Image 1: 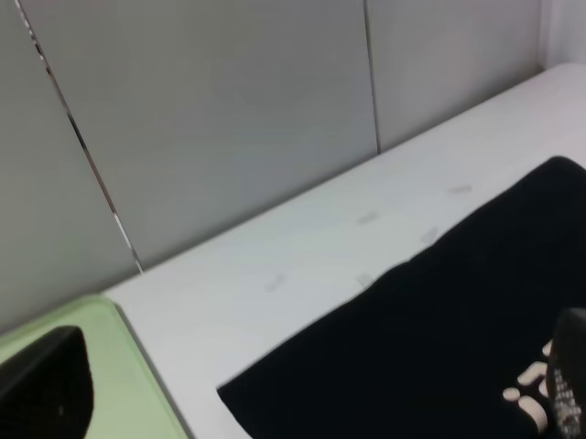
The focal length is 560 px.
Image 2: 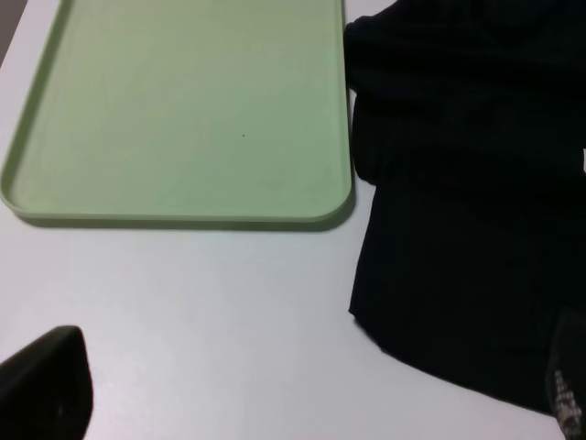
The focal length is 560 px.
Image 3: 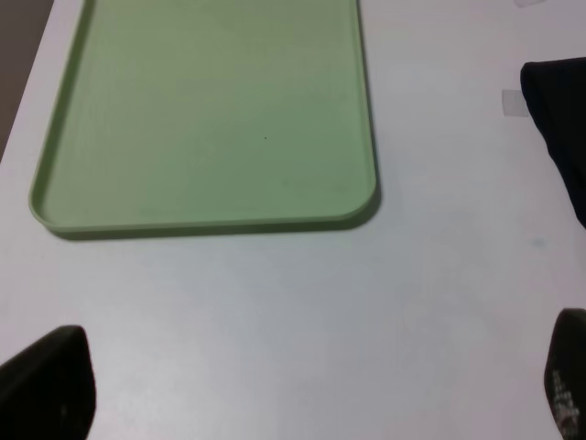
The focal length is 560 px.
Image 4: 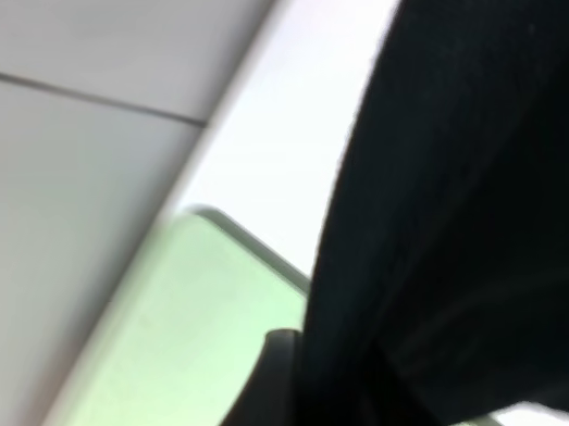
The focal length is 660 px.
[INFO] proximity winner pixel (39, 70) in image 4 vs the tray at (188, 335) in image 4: Pixel (39, 70) in image 4
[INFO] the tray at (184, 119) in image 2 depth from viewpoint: 0.445 metres
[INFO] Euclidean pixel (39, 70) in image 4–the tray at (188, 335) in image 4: 0.233 metres
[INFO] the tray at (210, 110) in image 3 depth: 0.457 metres
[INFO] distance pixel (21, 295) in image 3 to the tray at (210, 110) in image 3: 0.198 metres
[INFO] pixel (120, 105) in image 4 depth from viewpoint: 0.419 metres
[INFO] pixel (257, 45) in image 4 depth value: 0.484 metres
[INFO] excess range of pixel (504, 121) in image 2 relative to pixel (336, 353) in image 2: 0.094 metres
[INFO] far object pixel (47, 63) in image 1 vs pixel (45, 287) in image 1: Pixel (45, 287) in image 1
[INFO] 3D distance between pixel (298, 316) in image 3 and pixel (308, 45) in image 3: 0.253 metres
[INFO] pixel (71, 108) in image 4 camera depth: 0.390 metres
